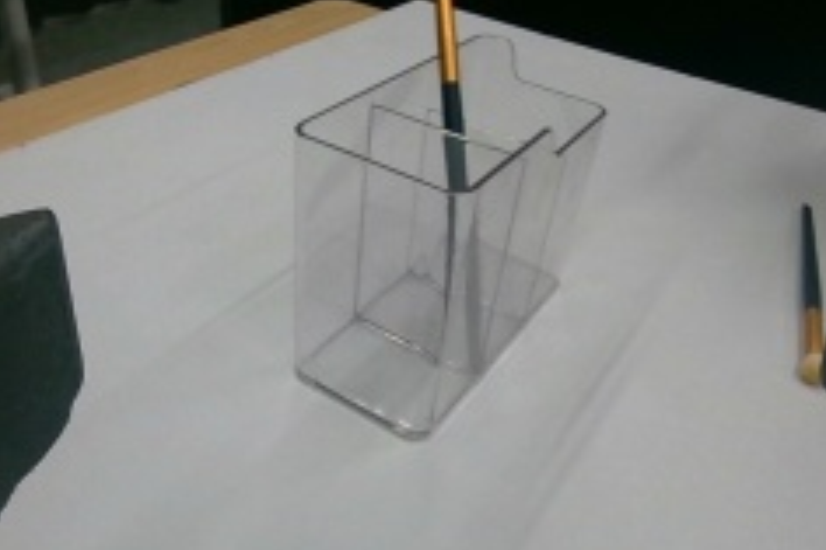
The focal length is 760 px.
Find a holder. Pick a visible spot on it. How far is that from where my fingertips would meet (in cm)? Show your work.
Where the fingertips would meet: pixel (432, 240), depth ≈ 10.8 cm
Holder: pixel (428, 246), depth ≈ 22.4 cm
Forward = object depth - fingertip depth = 22.4 - 10.8 = 11.6 cm
Right of the fingertips ≈ 0.4 cm
Down from the fingertips ≈ -0.3 cm
Distance = sqrt(forward^2 + right^2 + down^2) = sqrt(11.6^2 + 0.4^2 + (-0.3)^2) = 11.6 cm
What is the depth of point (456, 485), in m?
0.26
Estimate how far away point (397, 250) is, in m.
0.23
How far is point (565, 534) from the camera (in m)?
0.24
